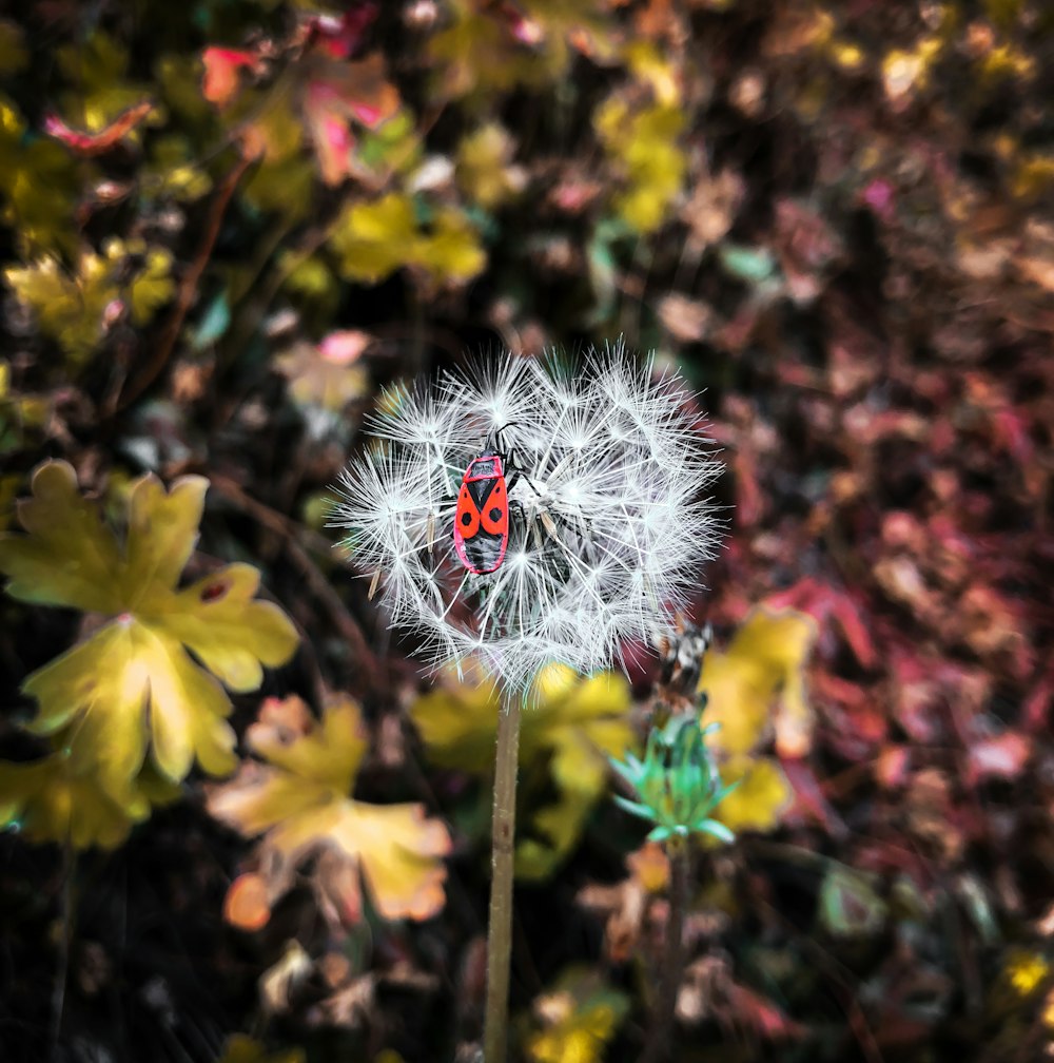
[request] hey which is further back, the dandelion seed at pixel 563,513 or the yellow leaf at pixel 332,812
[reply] The yellow leaf
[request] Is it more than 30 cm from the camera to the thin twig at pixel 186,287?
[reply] No
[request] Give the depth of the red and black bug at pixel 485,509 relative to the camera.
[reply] 11.0 cm
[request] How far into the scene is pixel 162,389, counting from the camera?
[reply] 17.2 cm
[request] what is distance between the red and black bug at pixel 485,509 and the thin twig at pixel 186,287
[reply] 7.6 cm
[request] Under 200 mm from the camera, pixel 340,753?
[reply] Yes
